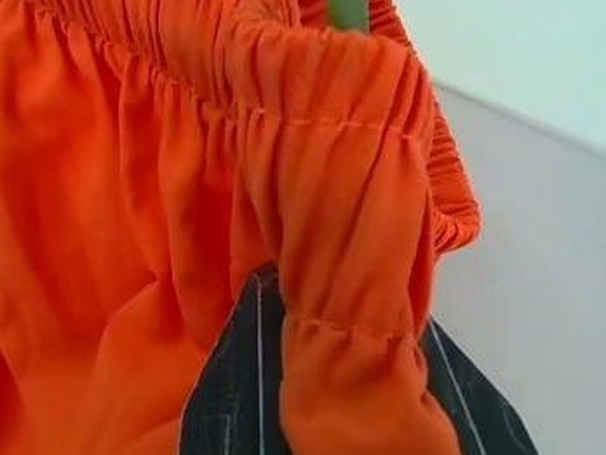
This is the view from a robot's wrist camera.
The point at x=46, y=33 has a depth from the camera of 12.9 centimetres.
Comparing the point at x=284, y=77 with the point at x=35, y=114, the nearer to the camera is the point at x=284, y=77.
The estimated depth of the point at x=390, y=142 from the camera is 6.2 centimetres.
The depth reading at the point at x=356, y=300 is 6.3 centimetres.
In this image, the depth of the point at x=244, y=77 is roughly 6.4 centimetres.
